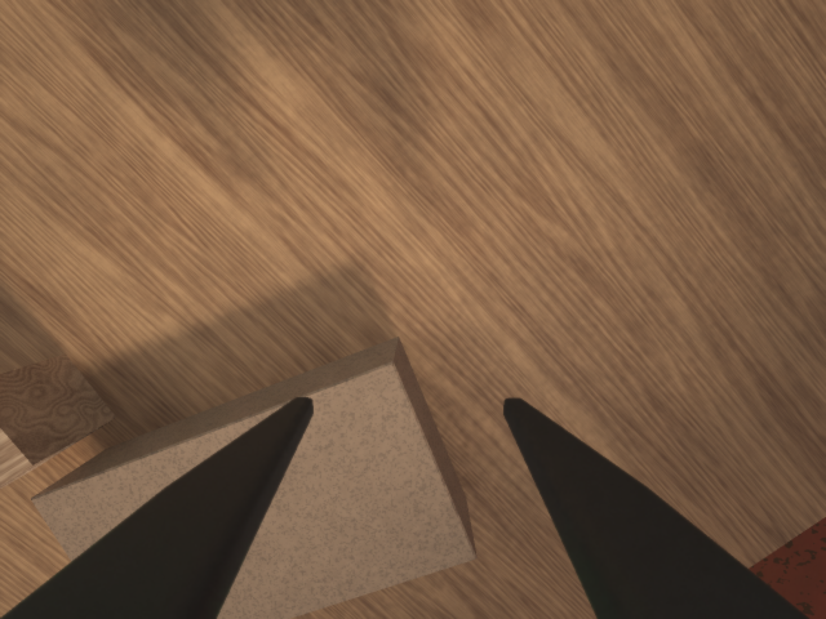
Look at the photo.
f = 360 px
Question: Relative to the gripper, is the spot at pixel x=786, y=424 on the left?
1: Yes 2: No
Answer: 2

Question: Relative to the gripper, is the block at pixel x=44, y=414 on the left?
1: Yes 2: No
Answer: 1

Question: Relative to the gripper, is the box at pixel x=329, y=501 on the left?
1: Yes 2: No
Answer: 1

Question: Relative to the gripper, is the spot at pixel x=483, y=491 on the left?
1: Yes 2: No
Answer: 2

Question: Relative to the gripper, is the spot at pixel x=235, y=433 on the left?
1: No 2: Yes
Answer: 2

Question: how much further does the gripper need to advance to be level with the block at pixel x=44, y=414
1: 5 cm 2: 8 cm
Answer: 1

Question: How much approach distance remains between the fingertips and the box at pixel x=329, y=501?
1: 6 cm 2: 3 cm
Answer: 2

